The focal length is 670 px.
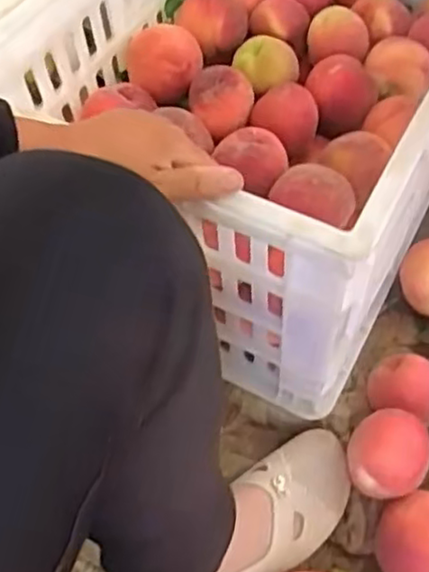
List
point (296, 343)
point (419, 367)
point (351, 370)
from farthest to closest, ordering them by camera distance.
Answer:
point (351, 370)
point (419, 367)
point (296, 343)

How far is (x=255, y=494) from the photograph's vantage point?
0.610 meters

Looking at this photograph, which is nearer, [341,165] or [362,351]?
[341,165]

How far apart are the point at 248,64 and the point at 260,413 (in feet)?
1.152

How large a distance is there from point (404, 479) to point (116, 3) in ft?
1.675

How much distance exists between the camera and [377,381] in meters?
0.655

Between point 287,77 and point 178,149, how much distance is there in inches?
10.86

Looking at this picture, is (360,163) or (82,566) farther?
(82,566)

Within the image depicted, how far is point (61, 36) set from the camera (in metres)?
0.582

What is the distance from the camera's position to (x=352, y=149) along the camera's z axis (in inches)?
23.02

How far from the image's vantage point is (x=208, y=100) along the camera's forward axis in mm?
622

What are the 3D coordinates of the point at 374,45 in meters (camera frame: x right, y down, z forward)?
(0.167, -0.252, 0.674)

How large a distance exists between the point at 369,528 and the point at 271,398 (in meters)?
0.147

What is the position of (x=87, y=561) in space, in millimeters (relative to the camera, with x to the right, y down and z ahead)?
(-114, 251, 652)

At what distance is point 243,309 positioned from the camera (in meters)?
0.561

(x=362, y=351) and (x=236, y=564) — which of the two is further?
(x=362, y=351)

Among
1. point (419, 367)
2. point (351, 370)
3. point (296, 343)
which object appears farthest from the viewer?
point (351, 370)

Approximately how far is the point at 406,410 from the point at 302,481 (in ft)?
0.375

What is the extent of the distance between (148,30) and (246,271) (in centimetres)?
30.6

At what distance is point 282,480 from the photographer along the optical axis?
0.615 metres

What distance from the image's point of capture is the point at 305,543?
60.4 cm

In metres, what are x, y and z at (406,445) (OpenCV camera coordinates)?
(0.167, 0.137, 0.585)

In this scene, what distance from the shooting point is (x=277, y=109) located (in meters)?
0.628
